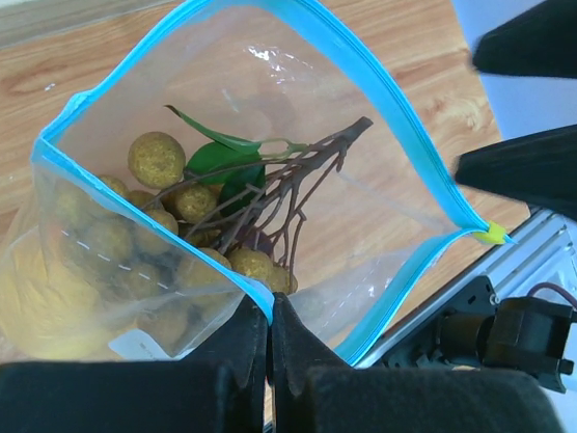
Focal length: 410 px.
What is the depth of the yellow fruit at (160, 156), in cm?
19.7
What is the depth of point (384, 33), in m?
0.489
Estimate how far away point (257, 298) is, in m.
0.121
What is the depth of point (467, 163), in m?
0.119
